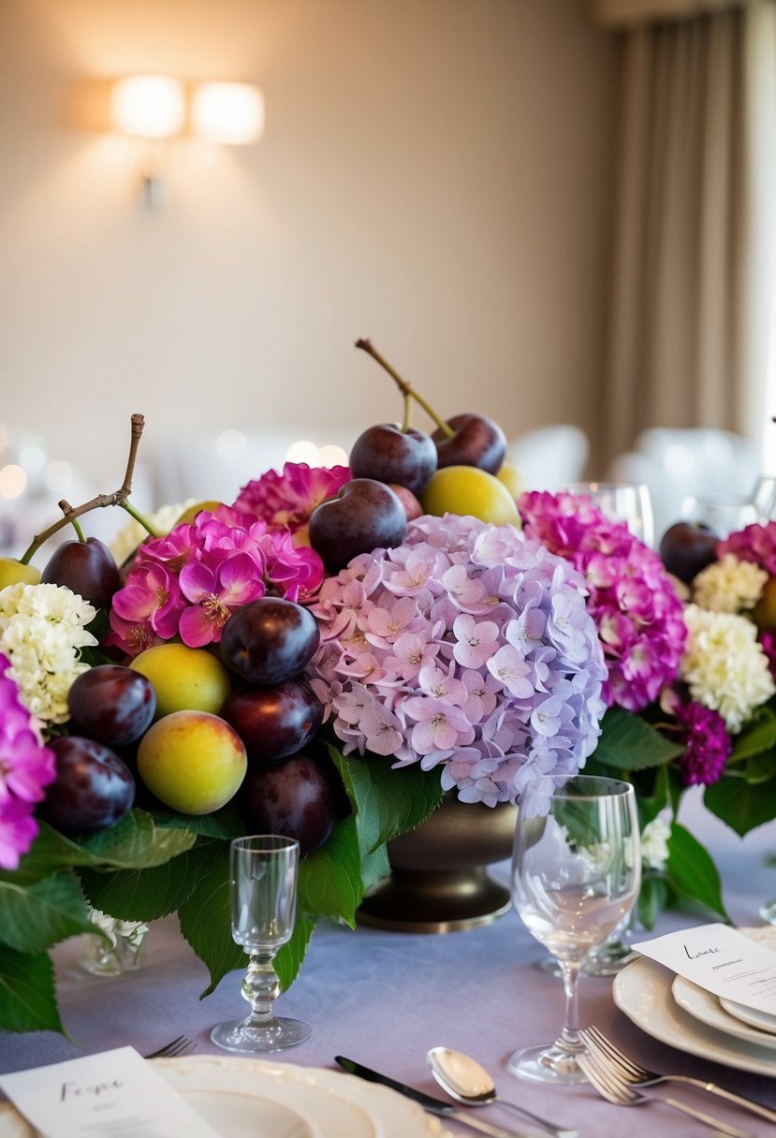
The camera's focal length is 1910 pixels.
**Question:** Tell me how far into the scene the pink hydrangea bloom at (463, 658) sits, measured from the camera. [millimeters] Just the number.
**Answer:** 1227

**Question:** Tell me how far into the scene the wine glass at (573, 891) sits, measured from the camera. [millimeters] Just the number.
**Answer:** 1109

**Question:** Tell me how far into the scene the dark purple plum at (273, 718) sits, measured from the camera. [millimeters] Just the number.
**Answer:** 1182

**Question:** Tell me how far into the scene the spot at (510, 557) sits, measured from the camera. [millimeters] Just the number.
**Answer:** 1286

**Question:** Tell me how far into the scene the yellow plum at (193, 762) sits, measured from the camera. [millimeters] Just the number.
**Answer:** 1133

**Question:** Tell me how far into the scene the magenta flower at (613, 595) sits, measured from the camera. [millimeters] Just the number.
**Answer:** 1395

